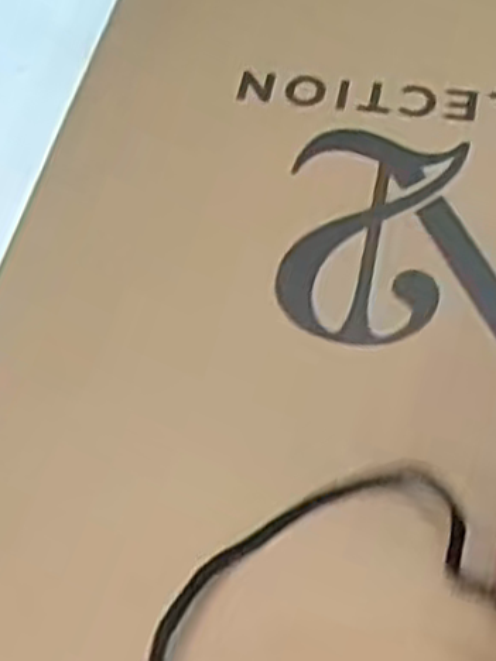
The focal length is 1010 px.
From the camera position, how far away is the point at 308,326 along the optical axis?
0.387 meters

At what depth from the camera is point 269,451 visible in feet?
1.211

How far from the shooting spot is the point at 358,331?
0.379m

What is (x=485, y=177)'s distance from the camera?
39.8 centimetres

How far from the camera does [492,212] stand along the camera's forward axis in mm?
392

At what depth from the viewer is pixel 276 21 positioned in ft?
1.998

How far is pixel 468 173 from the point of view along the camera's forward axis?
399 millimetres

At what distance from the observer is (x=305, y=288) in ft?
1.291

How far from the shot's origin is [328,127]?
1.390 ft
